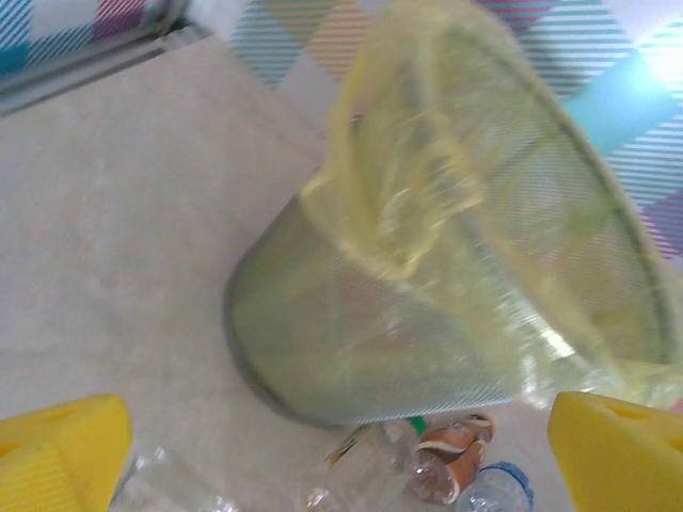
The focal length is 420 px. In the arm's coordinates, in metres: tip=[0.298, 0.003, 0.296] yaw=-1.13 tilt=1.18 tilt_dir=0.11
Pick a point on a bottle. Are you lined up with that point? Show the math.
Bottle: pixel (502, 488)
Going straight down, the gripper lands at: (77, 503)
Error right in the picture ≈ 0.368 m
Error up in the picture ≈ 0.023 m
Picture right, in the arm's axes = (cos(yaw), sin(yaw)) = (cos(-1.13), sin(-1.13)) = (0.427, -0.904)
Picture up, in the arm's axes = (-sin(yaw), cos(yaw)) = (0.904, 0.427)
Move = error right × picture right + error up × picture up = 0.368 × (0.427, -0.904) + 0.023 × (0.904, 0.427) = (0.178, -0.323) m
Goal = tip + move = (0.298, 0.003) + (0.178, -0.323) = (0.476, -0.320) m
Distance to move = √(0.178² + (-0.323)²) = 0.369 m
Lined up (within 0.02 m)? 0.369 ≥ 0.02, so no
